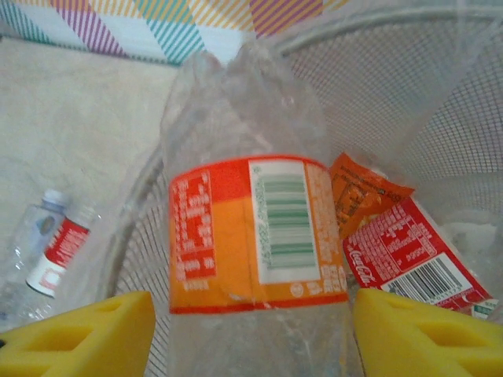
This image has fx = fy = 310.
Question: Would a leftward sideways sweep of the gripper, in the camera's view, be the direction that could clip the red-labelled bottle at pixel (x=409, y=263)?
Answer: no

Question: To line up the gripper with the red-labelled bottle at pixel (x=409, y=263), which way, left or right, should the red-labelled bottle at pixel (x=409, y=263) be moved in the camera's view?
Answer: left

